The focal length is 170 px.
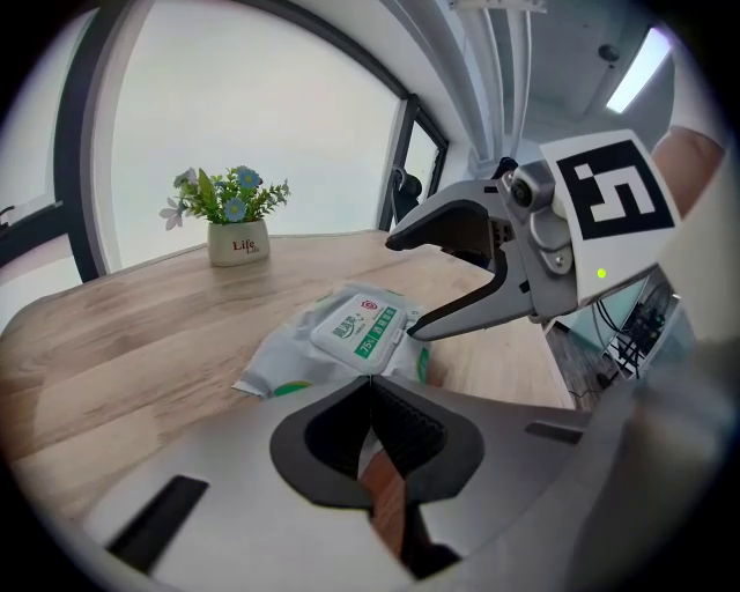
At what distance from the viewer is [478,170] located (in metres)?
2.17

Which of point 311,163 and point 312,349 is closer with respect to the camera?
point 312,349

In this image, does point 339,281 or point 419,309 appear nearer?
point 419,309

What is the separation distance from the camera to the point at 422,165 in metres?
1.51

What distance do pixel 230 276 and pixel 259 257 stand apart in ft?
0.26

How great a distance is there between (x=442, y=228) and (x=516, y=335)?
0.27 meters

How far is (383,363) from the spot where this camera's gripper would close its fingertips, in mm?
11

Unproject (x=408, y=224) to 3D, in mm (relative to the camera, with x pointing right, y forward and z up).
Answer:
(36, 152, 63)

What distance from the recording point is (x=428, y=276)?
42.0 cm

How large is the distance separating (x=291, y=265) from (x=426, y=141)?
6.182 feet

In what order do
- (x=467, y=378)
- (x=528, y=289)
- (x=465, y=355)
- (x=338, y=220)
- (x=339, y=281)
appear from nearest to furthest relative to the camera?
(x=528, y=289) → (x=467, y=378) → (x=465, y=355) → (x=339, y=281) → (x=338, y=220)

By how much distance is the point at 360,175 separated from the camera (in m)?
1.03

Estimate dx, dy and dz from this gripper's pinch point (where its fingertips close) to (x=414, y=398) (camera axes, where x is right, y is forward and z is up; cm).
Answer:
(1.3, -3.9, 0.6)

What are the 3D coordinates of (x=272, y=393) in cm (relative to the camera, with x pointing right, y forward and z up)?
(-6.1, 9.4, -6.4)

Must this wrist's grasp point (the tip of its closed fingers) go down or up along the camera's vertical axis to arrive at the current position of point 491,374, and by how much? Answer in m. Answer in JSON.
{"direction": "down", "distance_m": 0.046}

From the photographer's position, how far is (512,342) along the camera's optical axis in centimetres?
24.1

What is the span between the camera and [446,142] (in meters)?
1.52

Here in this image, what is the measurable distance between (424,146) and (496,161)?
1.62 meters

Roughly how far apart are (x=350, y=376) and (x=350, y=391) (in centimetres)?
1.9

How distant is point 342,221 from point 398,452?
1199 millimetres

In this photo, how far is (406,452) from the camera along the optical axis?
0.06 meters

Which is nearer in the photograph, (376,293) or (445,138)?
(376,293)

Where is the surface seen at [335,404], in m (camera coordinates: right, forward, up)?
(-0.015, 0.072, -0.051)

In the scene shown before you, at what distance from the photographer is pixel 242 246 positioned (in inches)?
10.61

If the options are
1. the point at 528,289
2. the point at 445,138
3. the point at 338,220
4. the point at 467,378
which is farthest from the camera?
the point at 445,138

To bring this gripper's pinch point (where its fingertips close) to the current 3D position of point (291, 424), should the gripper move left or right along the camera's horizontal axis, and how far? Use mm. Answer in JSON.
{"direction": "left", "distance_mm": 36}

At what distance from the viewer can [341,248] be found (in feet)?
1.57
